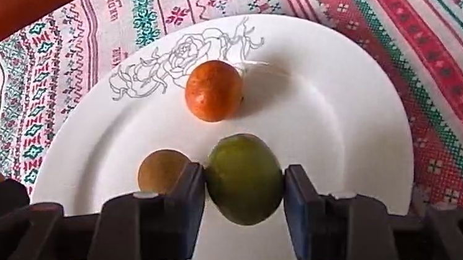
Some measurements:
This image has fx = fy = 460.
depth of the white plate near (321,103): 22.3 cm
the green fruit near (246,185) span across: 2.4 cm
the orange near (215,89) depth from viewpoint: 22.6 cm
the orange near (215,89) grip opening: 2.9 cm
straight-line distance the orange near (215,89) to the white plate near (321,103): 5.3 cm
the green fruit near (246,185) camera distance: 13.6 cm
